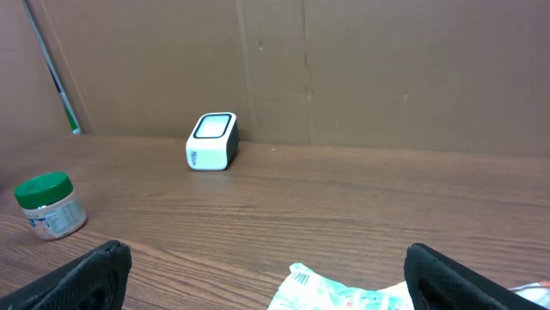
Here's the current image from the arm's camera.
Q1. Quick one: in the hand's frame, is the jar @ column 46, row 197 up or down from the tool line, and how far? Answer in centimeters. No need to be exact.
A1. down 15 cm

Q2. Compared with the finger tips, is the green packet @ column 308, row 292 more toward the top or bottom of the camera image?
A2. bottom

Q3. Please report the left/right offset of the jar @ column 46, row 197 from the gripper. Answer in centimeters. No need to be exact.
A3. left 32 cm

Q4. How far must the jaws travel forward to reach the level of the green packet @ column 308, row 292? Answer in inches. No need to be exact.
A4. 5 in

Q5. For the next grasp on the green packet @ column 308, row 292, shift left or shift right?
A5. right

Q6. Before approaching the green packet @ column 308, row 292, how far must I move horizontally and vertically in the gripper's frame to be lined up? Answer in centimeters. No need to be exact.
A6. right 3 cm and down 16 cm

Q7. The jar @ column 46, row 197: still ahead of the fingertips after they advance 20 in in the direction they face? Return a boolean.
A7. false

